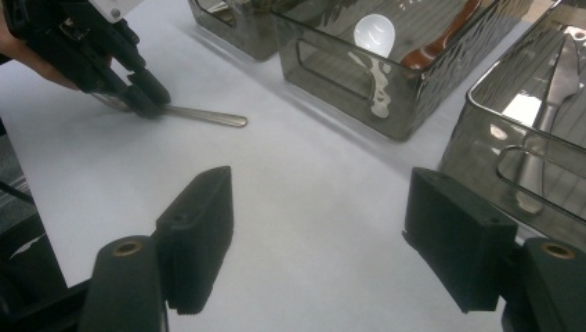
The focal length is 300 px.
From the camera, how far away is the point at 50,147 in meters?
0.31

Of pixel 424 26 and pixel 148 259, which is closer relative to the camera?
pixel 148 259

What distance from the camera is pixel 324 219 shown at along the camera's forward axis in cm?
22.8

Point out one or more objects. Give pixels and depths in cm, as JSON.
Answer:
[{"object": "utensil", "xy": [209, 116], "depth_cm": 30.5}]

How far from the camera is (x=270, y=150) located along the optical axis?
0.898 feet

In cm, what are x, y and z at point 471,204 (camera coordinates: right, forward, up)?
(4.6, 7.6, -0.9)

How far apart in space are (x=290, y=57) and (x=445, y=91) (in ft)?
0.47

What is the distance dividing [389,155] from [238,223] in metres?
0.14

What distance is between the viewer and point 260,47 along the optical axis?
0.34 meters

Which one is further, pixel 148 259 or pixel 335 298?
pixel 335 298

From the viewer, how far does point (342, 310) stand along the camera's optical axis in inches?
7.53

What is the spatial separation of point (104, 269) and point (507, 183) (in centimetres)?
22.0

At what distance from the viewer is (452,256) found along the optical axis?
7.8cm

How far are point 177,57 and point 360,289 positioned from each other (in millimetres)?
342

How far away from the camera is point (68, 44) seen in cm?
23.3

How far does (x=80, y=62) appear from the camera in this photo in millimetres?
241

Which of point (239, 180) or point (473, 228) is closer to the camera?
point (473, 228)

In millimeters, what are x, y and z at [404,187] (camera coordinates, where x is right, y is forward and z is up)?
(88, 235, -16)
